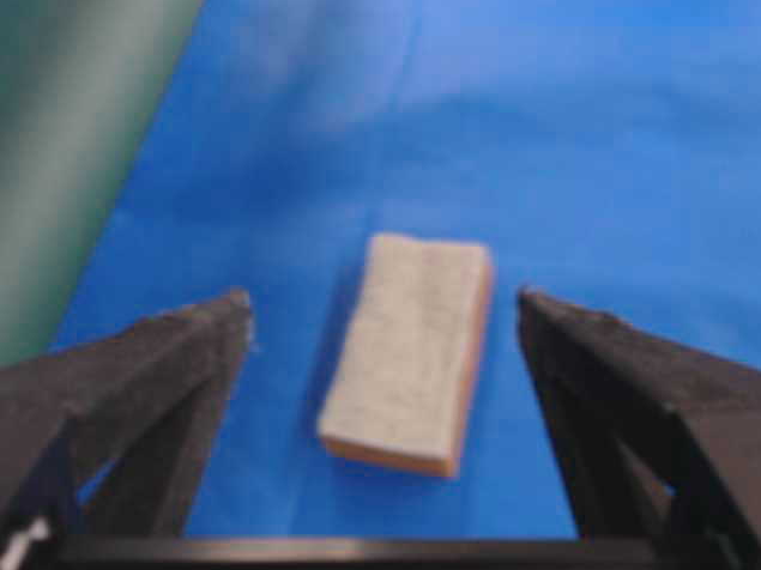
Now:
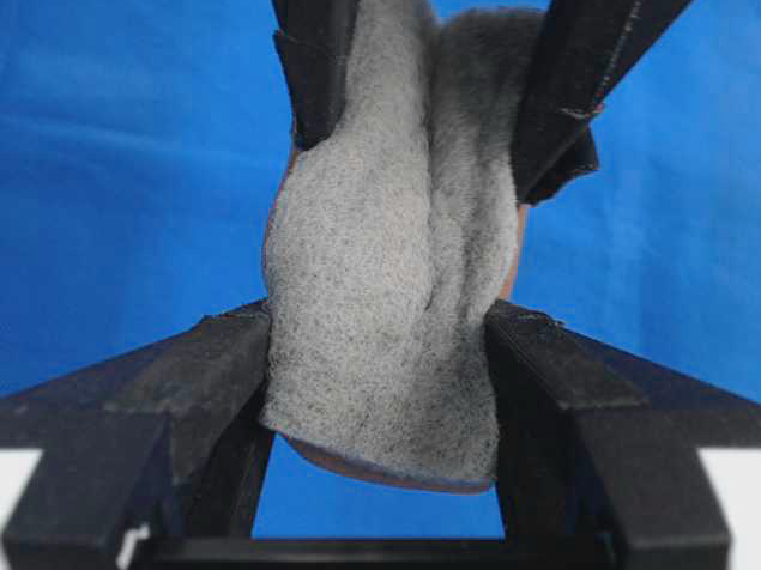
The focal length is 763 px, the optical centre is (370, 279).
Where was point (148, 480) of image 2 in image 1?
on the gripper
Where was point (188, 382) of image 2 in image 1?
on the gripper
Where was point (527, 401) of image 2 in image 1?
on the gripper
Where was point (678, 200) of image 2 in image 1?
out of view
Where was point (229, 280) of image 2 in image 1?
hidden
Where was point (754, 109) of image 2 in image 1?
out of view
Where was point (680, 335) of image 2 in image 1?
out of view
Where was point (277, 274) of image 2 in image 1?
moved
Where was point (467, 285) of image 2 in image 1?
moved
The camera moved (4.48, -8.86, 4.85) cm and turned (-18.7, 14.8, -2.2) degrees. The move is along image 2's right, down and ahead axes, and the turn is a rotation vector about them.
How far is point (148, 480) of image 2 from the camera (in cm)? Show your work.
Same point in image 1: it moves with the camera, so can't triangulate
Depth ≈ 8.5 cm
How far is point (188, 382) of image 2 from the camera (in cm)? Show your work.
Same point in image 1: it moves with the camera, so can't triangulate
Depth ≈ 10.4 cm
